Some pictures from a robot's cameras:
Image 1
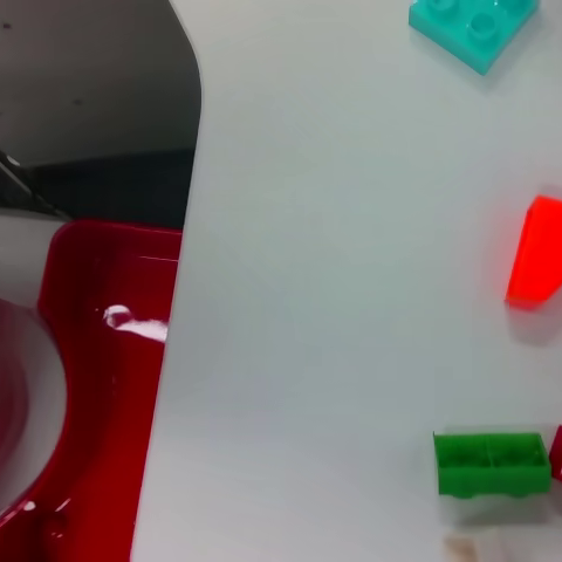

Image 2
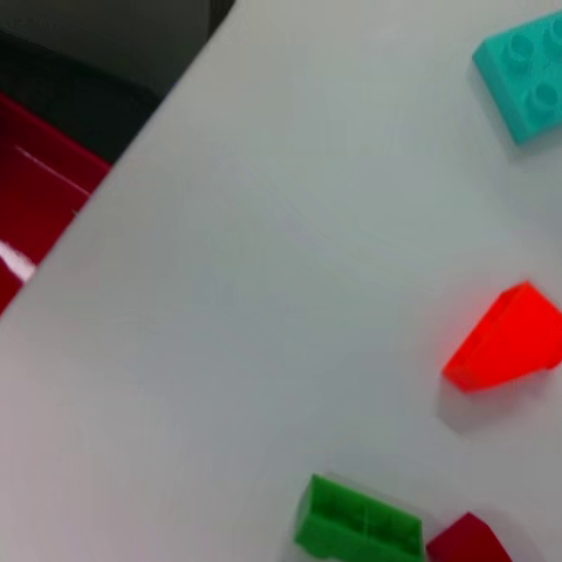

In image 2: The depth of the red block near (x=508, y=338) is 7.6 inches.
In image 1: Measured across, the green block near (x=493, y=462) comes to 0.7 inches.
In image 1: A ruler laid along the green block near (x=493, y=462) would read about 1.2 inches.
